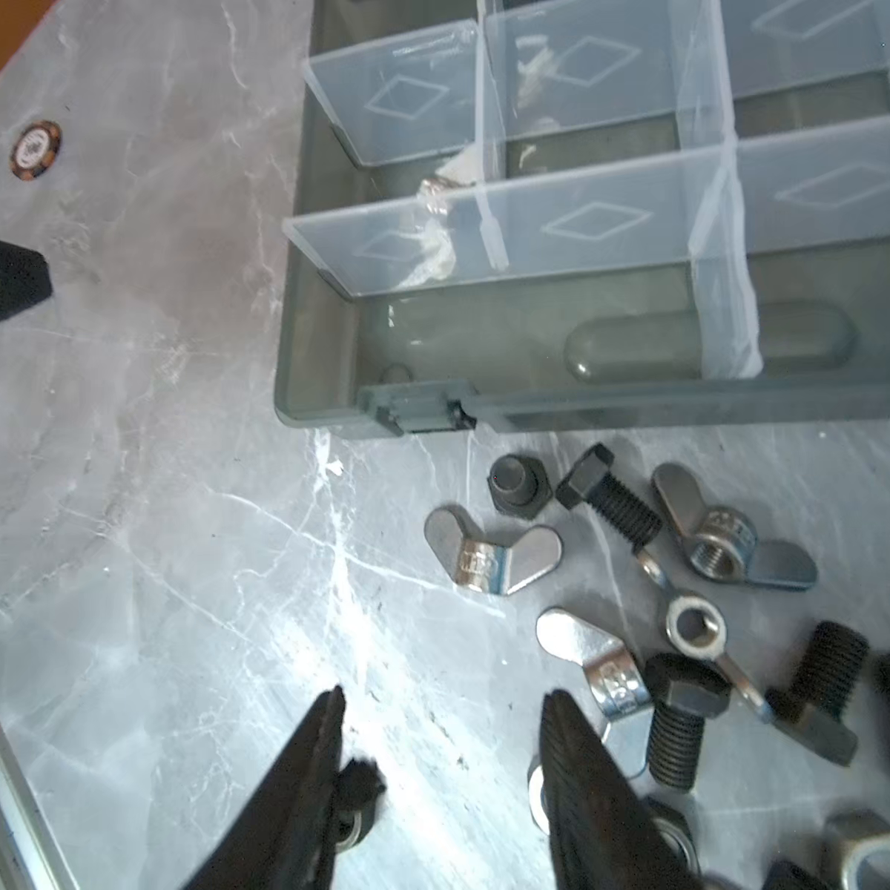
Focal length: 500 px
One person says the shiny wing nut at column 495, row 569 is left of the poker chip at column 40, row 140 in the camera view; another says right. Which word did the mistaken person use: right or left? Left
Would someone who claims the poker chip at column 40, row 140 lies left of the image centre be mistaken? No
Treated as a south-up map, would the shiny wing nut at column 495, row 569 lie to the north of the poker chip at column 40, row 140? Yes
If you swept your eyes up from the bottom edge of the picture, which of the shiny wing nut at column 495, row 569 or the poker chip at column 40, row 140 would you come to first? The shiny wing nut
